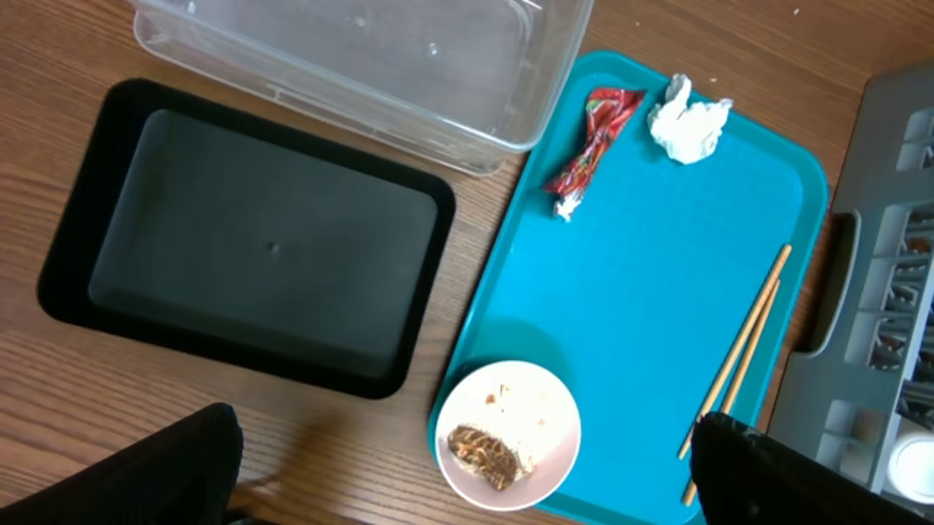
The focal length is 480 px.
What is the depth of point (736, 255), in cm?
47.1
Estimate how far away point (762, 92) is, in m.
0.483
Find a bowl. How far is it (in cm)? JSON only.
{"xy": [508, 435], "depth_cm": 41.0}
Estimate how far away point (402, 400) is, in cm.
41.0
